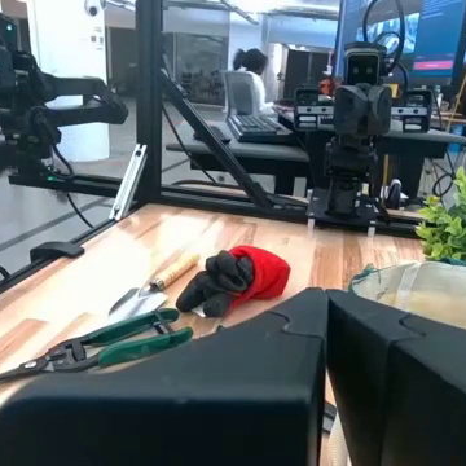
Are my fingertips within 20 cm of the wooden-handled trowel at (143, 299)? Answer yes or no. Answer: No.
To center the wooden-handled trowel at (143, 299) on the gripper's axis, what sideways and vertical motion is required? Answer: Left 16.7 cm, then down 17.1 cm.
